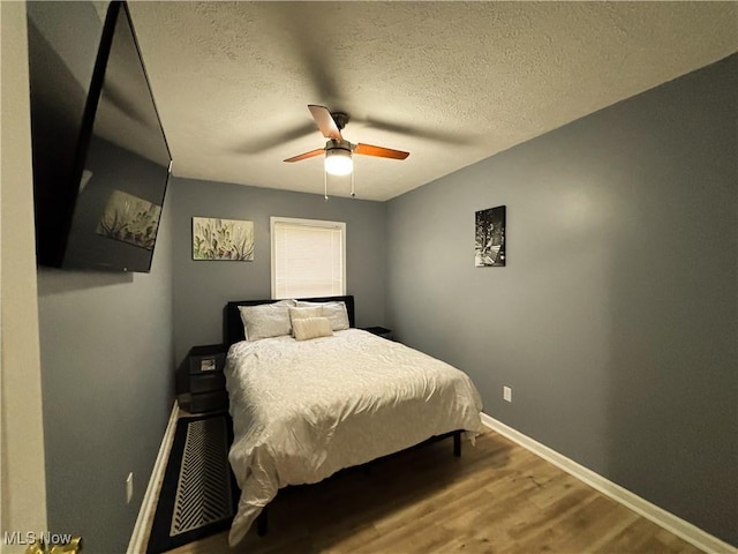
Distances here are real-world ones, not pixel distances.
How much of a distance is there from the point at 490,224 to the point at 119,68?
263cm

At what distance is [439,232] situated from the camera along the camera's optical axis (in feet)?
11.0

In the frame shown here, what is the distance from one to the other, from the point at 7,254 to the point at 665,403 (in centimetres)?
266

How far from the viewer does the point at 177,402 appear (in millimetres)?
3160

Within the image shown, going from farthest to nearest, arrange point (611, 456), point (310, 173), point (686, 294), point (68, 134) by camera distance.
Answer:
point (310, 173)
point (611, 456)
point (686, 294)
point (68, 134)

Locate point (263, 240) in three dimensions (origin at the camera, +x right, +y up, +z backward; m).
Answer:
(-1.31, 0.45, -3.65)

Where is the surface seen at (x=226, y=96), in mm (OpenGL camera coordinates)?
(-850, 1077, -1755)

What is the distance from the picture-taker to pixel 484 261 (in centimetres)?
278

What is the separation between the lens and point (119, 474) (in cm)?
131

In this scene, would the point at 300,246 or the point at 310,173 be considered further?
the point at 300,246

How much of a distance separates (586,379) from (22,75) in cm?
281

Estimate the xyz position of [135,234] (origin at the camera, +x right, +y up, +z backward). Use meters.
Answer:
(-1.06, 0.19, -1.34)

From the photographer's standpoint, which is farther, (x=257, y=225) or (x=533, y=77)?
(x=257, y=225)

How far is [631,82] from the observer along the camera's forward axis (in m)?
1.67

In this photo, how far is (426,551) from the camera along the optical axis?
1.53 meters

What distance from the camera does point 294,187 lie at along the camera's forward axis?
364cm

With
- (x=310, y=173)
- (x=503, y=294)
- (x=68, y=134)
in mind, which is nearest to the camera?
(x=68, y=134)

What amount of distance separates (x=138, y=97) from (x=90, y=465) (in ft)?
4.35

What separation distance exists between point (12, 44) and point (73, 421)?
1023 mm

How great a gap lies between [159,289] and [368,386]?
1916 millimetres

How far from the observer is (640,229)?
177 centimetres

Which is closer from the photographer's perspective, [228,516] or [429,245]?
[228,516]

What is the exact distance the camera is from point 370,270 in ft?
14.3
